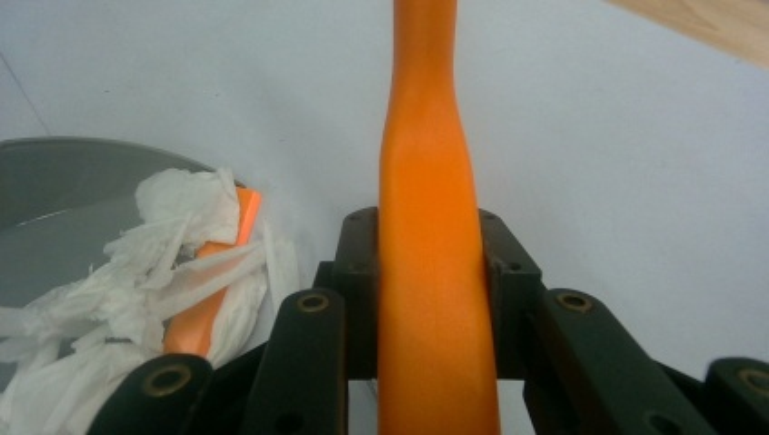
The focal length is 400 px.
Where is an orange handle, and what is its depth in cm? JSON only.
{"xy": [436, 347], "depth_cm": 7.4}
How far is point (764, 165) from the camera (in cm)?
17.8
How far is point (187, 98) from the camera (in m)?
0.21
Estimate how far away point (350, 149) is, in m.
0.19
